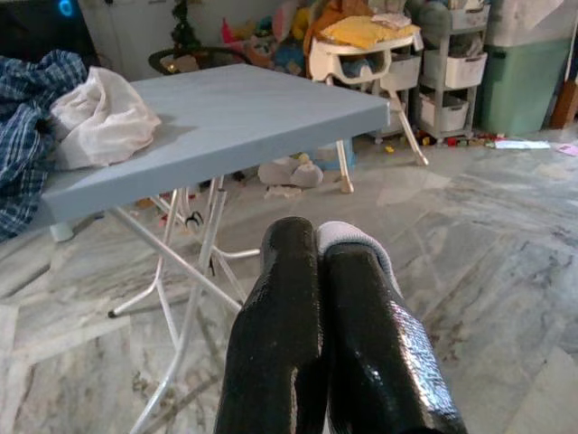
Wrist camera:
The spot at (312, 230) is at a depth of 8.9 cm.
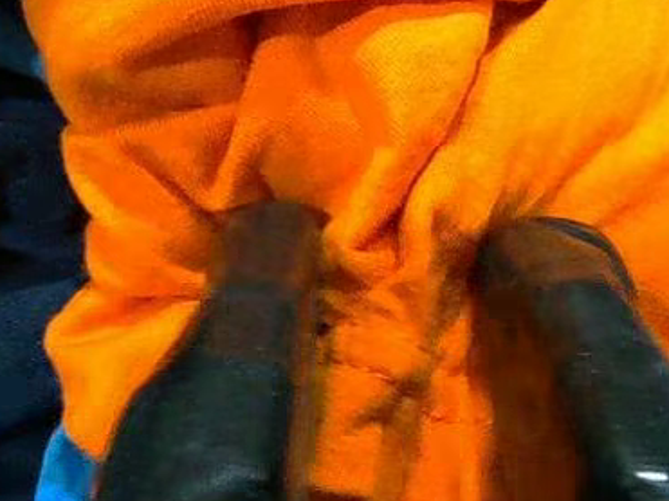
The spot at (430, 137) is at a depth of 9.3 cm.
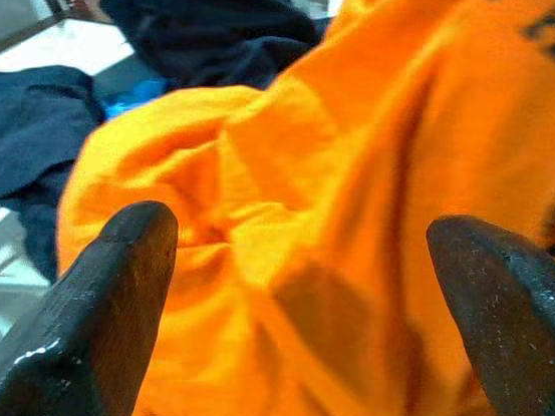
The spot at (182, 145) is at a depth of 20.7 cm.
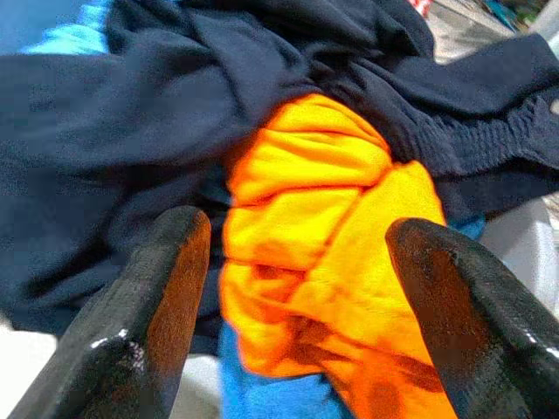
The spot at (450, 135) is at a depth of 25.1 cm.
